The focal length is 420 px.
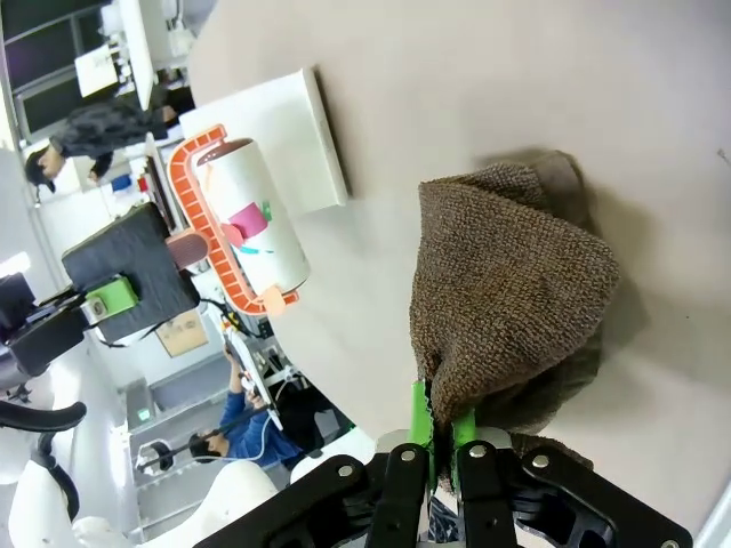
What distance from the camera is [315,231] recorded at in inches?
15.75

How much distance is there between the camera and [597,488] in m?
0.077

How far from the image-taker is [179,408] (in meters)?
4.911

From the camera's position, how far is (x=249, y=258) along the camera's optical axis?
24.8cm

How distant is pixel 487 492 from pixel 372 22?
230 millimetres

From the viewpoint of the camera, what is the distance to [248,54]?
362 millimetres

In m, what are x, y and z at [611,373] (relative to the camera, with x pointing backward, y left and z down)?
(-0.165, -0.116, 0.040)

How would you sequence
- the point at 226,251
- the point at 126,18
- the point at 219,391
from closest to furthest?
the point at 226,251 → the point at 126,18 → the point at 219,391

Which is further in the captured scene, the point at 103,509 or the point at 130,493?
the point at 130,493

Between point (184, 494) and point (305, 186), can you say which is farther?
point (184, 494)

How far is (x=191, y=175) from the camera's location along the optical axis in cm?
23.0

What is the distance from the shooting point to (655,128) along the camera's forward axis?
0.352 ft

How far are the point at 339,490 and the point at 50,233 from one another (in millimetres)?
5603

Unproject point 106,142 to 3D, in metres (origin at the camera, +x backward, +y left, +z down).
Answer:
(-1.627, 1.185, -0.678)

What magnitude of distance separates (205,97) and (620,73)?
0.603 metres

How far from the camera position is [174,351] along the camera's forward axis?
278.5cm

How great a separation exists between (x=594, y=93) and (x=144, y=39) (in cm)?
143.5
